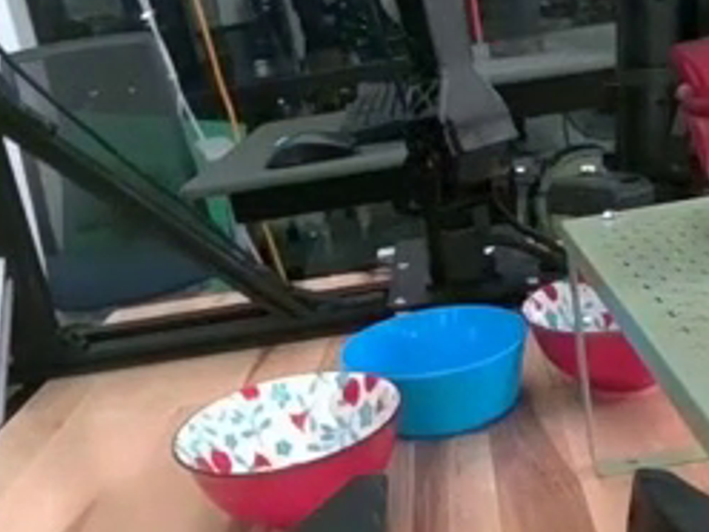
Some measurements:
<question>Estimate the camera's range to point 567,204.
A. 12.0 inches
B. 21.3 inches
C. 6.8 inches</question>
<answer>B. 21.3 inches</answer>
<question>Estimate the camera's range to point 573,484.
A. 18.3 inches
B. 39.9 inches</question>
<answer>A. 18.3 inches</answer>
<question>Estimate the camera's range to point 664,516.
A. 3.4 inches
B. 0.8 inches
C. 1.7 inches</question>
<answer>A. 3.4 inches</answer>
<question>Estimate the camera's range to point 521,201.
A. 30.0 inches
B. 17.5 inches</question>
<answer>A. 30.0 inches</answer>
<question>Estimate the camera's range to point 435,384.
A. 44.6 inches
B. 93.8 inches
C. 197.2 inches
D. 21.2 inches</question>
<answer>D. 21.2 inches</answer>
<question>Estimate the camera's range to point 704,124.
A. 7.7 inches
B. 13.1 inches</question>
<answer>B. 13.1 inches</answer>
